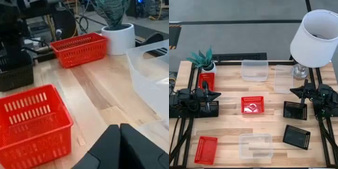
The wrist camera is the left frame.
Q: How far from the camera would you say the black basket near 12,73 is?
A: Approximately 56.8 centimeters.
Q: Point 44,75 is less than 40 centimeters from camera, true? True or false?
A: False.
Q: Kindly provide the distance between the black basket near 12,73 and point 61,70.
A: Approximately 13.8 centimeters.
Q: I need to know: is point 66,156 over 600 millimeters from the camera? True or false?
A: False.
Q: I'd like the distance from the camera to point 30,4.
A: Approximately 54.7 centimeters.
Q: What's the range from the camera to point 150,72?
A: Approximately 53.0 centimeters.
